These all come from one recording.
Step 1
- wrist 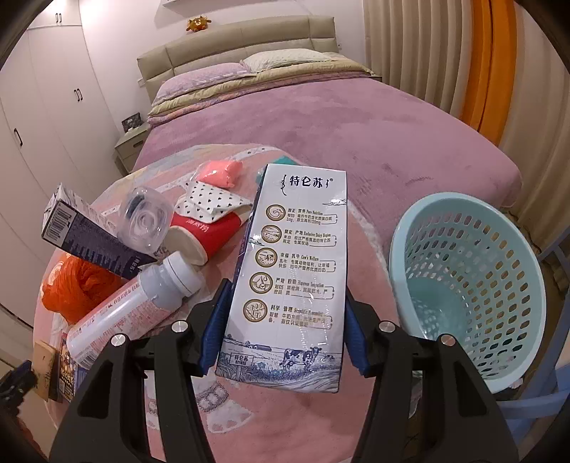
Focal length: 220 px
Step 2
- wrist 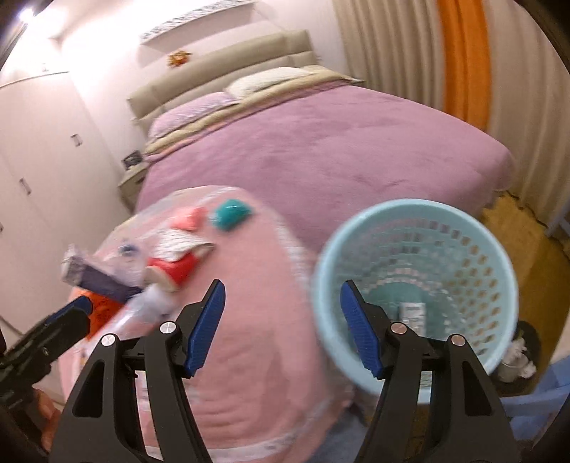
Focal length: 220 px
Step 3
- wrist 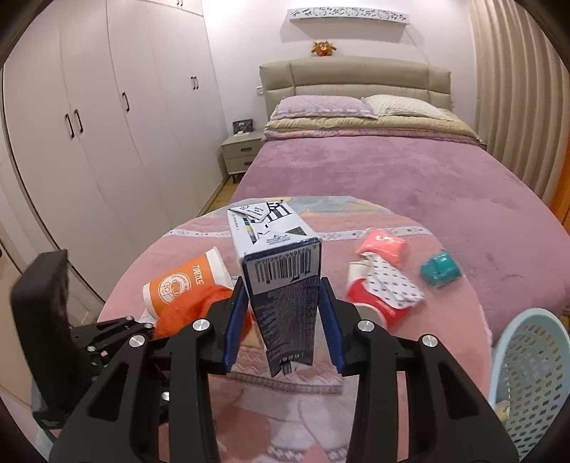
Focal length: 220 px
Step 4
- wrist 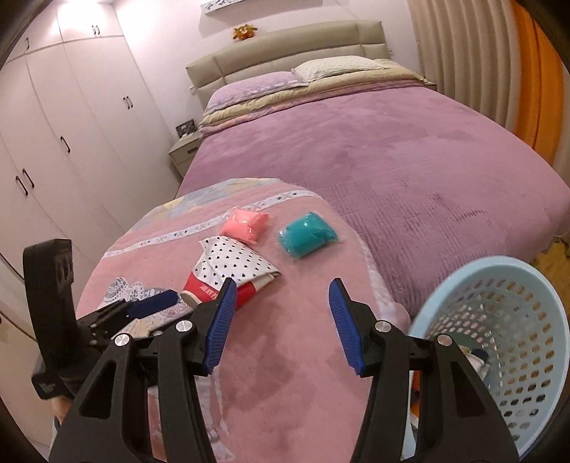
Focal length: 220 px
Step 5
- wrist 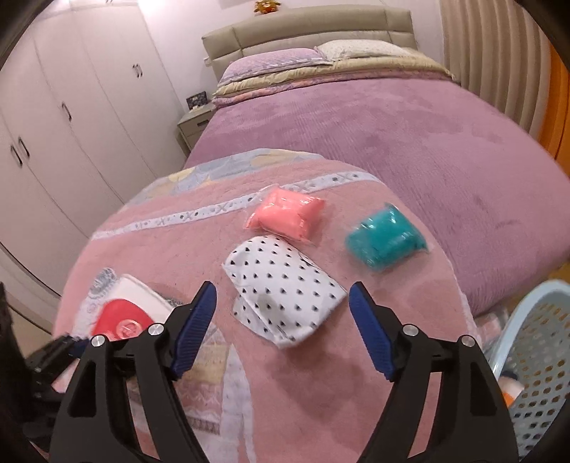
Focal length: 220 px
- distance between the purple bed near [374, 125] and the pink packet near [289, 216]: 66.5 centimeters
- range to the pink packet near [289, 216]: 17.8 centimeters
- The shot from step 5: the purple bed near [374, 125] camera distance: 65.0 centimeters
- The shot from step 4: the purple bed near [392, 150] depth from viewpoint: 65.4 centimeters
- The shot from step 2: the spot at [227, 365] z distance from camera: 18.9 centimeters
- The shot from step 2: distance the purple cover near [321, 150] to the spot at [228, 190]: 51.4 centimeters
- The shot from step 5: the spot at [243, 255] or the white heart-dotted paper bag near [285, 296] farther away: the spot at [243, 255]
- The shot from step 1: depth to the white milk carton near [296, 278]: 9.9 centimeters
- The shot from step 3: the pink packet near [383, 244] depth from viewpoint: 26.9 centimeters
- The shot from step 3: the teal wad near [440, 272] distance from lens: 21.8 centimeters
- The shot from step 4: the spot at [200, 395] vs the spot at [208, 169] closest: the spot at [200, 395]
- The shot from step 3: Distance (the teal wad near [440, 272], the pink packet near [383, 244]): 8.7 centimeters
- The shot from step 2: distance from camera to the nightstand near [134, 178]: 174.4 centimeters
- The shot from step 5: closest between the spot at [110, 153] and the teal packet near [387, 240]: the teal packet near [387, 240]
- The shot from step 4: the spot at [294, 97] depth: 125.5 centimeters
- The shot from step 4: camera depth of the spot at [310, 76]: 124.7 centimeters
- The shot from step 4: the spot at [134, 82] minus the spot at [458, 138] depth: 76.8 centimeters
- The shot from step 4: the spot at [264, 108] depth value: 129.3 centimeters
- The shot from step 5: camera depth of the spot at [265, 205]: 19.4 centimeters
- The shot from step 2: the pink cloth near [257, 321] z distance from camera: 21.7 centimeters
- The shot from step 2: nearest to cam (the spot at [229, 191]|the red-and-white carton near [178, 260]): the red-and-white carton near [178, 260]
